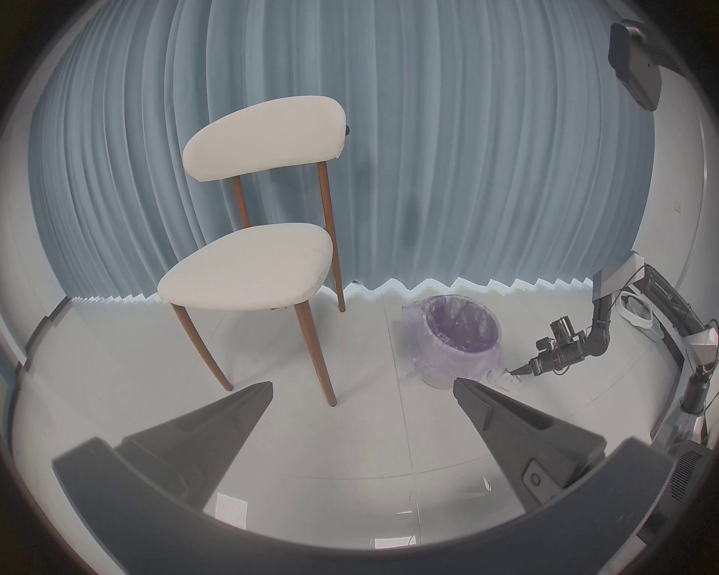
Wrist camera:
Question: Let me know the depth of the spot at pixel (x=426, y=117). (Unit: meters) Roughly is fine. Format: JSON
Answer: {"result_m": 0.52}

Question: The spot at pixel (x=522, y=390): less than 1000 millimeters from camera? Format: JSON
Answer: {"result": true}

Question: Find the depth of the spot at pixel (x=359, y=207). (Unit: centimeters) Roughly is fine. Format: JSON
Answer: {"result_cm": 75}

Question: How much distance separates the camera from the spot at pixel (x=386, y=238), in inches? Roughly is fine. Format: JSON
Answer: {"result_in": 33}

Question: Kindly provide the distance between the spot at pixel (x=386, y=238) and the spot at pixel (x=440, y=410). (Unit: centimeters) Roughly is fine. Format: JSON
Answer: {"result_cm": 69}

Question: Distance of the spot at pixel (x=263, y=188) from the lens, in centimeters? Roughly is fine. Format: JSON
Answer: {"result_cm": 65}

